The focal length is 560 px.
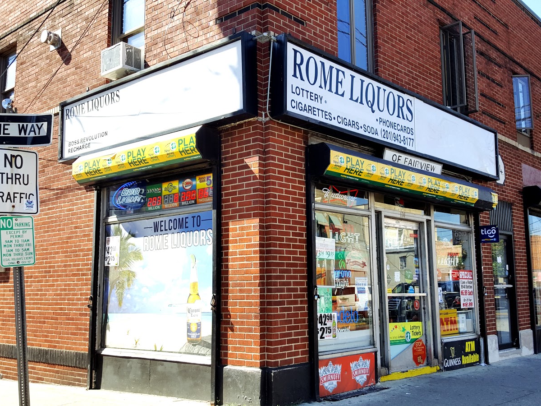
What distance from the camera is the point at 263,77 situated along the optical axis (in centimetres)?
705

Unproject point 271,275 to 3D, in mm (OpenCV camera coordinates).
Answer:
(10, 865, 6703)

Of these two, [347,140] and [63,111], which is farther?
[63,111]

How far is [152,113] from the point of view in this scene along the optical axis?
789 centimetres

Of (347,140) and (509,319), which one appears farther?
(509,319)

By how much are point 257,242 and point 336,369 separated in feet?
6.89

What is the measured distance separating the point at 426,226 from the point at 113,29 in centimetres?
625

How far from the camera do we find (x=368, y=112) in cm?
817

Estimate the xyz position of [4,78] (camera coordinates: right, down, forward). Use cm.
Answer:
(-553, -259, 1195)

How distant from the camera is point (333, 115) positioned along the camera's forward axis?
7.52 m

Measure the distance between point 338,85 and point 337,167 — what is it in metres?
1.19

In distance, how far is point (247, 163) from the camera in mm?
6998

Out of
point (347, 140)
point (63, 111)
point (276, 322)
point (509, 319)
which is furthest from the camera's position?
point (509, 319)

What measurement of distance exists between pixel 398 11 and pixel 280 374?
6510 mm

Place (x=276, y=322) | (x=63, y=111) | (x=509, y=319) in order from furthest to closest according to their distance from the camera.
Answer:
(x=509, y=319) > (x=63, y=111) > (x=276, y=322)

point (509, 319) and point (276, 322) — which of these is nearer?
point (276, 322)

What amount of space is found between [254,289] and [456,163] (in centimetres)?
513

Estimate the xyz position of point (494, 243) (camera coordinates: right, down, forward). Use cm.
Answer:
(467, 84, 1159)

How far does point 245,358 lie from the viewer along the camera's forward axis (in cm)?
669

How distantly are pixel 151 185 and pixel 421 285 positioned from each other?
474cm

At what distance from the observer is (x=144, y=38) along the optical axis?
8.77m

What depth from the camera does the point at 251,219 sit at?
22.5ft

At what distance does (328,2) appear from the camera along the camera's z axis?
809cm
